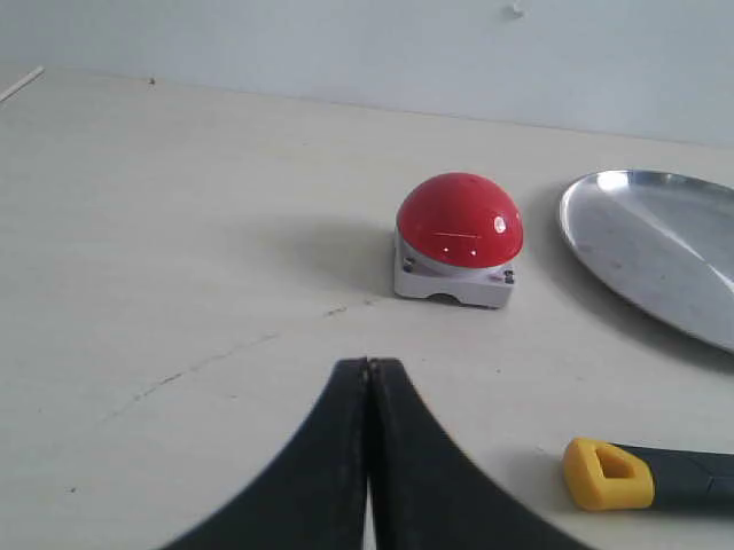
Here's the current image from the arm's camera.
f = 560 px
- Estimate the straight-line distance from the gripper tips to the red button. A rough figure will do. Tell me briefly.
- The fingertips are 11 inches from the red button.
